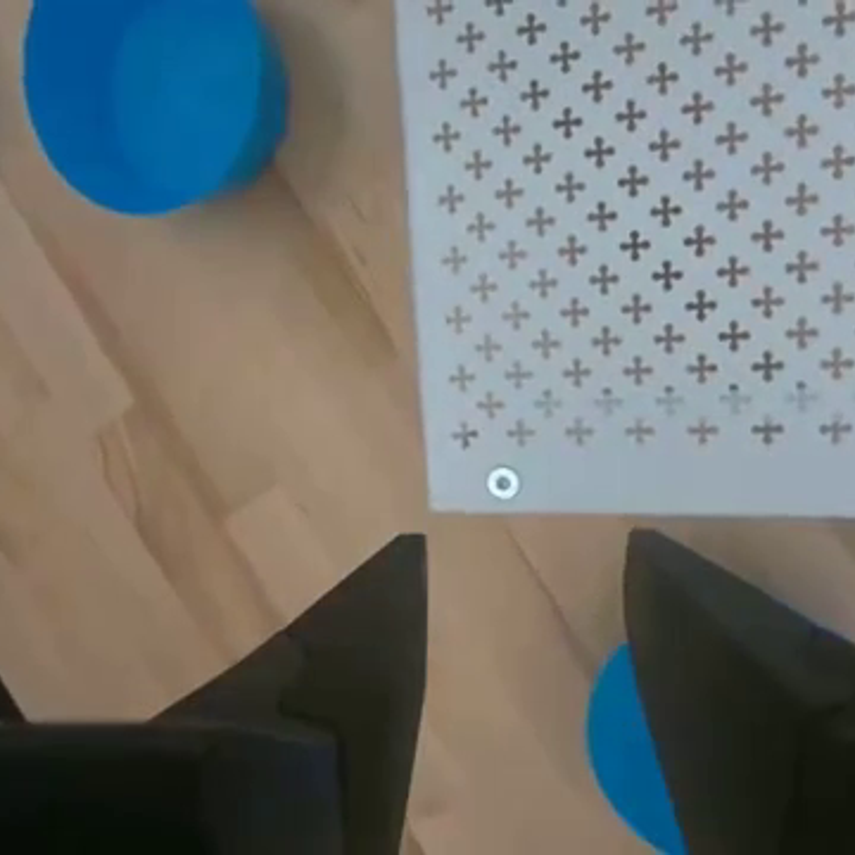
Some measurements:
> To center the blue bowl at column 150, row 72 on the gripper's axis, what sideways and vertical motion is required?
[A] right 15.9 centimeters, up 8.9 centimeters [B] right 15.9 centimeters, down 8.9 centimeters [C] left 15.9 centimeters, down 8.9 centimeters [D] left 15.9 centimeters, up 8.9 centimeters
D
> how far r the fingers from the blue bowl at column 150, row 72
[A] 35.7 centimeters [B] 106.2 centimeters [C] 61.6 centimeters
A
